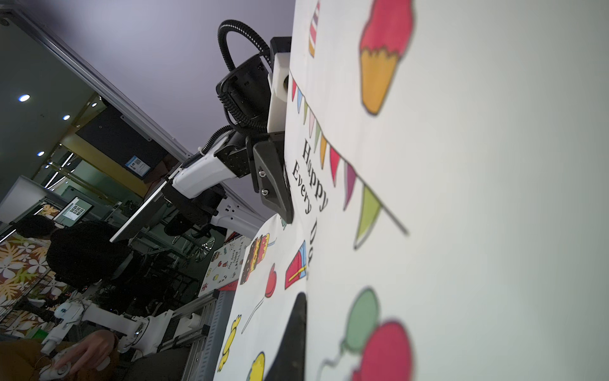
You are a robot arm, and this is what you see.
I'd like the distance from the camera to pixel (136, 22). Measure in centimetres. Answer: It's about 55.7 centimetres away.
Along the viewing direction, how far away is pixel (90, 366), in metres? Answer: Around 0.622 metres.
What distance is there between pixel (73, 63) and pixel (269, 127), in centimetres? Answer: Roughly 76.7 centimetres in a straight line.
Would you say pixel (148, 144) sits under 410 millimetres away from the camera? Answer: no
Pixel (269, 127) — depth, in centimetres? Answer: Maybe 19.8 centimetres.
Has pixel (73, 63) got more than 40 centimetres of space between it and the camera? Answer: yes
